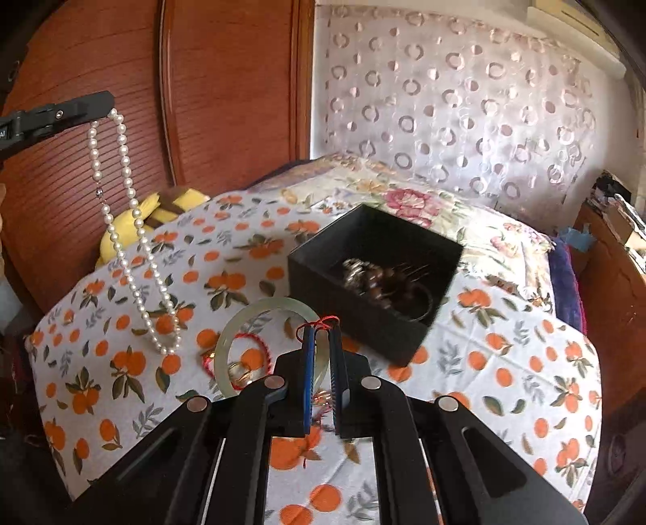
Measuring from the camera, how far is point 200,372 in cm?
18.1

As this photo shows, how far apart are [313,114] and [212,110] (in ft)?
5.126

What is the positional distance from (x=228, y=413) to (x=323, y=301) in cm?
14.4

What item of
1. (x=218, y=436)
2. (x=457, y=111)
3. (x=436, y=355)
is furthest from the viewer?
(x=457, y=111)

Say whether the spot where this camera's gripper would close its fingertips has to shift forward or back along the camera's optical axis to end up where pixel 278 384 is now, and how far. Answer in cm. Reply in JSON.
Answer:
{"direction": "back", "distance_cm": 5.1}

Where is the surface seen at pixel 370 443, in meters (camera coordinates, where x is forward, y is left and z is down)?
(0.145, -0.034, 0.122)

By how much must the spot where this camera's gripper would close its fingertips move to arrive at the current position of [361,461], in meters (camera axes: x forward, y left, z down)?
(0.005, -0.026, 0.095)

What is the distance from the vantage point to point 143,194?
27.39 inches

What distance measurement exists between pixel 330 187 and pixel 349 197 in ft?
0.339

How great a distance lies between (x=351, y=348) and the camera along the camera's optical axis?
0.679 feet

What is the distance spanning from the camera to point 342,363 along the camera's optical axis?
90mm

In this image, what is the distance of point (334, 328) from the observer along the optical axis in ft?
0.383

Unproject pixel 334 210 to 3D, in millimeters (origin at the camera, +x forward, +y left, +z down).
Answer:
(939, -47, -238)

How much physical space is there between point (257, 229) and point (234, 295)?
4.95 inches

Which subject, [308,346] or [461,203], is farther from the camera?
[461,203]

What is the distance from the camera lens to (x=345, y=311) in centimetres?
19.6

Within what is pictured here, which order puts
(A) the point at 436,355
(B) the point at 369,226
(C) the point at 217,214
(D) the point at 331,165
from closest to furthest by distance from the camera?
(A) the point at 436,355
(B) the point at 369,226
(C) the point at 217,214
(D) the point at 331,165

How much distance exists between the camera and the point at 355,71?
5.167 ft

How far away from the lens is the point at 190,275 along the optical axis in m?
0.269

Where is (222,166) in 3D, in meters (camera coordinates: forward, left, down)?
(0.928, 0.423, -0.451)

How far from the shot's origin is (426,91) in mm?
1407

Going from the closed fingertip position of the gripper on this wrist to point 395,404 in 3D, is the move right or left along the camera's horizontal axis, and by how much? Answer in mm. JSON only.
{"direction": "right", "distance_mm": 22}

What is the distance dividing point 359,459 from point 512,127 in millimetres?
2111

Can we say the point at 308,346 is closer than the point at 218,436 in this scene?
No

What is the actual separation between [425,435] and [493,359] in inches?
7.33

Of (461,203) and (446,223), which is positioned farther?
(461,203)

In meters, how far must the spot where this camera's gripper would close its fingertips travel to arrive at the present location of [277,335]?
0.097
